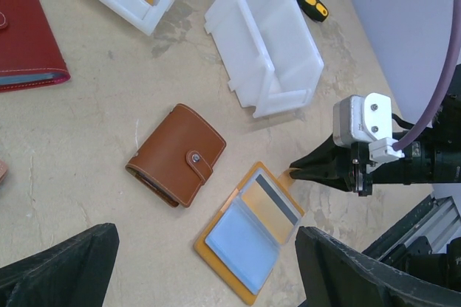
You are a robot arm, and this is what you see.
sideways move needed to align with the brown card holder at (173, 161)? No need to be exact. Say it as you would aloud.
two inches left

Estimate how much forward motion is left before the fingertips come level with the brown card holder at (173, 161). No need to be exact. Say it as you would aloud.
six inches

